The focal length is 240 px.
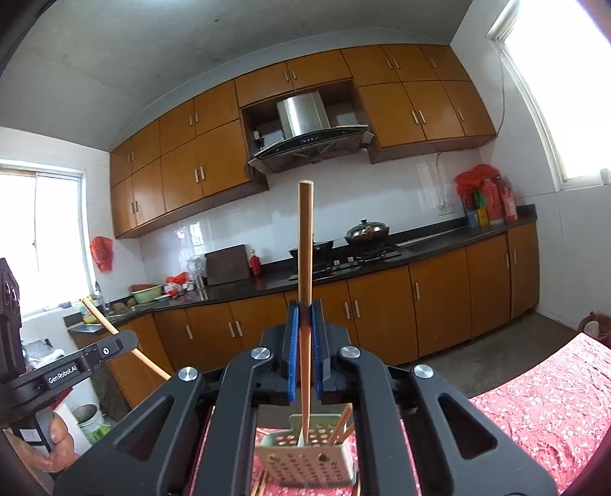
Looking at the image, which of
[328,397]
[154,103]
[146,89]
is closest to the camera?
[328,397]

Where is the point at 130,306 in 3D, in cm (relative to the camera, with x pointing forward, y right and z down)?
(172.0, -164.5, 55.0)

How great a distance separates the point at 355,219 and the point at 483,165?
1.304 meters

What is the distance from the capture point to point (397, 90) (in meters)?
1.382

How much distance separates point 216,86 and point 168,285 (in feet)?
6.055

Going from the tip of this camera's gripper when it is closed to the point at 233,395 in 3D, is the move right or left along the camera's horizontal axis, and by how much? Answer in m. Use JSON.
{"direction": "left", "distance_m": 0.022}

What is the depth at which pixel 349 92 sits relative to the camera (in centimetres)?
162.3

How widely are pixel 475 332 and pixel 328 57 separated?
2.333 meters

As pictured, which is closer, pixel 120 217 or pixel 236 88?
pixel 236 88

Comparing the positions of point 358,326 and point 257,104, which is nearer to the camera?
point 358,326

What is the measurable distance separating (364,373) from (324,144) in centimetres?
161.9

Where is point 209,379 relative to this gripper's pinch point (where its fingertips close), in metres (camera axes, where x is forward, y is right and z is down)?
(-0.058, -0.036, 0.011)

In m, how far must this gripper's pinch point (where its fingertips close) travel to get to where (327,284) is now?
1.237

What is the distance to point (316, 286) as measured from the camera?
1.358 metres

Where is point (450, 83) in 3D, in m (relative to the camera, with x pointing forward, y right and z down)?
(1.302, 1.196, -1.357)

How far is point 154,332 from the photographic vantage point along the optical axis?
1523 millimetres

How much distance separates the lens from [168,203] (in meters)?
1.688

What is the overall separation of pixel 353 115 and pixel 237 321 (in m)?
1.882

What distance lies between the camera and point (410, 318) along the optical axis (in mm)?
1299

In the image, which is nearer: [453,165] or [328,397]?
[328,397]

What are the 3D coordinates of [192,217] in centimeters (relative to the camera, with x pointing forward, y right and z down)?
(207.7, -108.1, -29.3)

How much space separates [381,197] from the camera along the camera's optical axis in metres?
1.817

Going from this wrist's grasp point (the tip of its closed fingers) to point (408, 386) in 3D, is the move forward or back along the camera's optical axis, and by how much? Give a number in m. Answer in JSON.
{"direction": "back", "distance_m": 0.064}

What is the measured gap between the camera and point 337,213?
1.875 m

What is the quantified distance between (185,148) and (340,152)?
1266 mm

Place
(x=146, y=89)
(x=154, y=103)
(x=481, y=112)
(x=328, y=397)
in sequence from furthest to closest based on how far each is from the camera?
1. (x=154, y=103)
2. (x=146, y=89)
3. (x=481, y=112)
4. (x=328, y=397)

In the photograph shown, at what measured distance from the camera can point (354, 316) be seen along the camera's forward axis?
1.342 meters
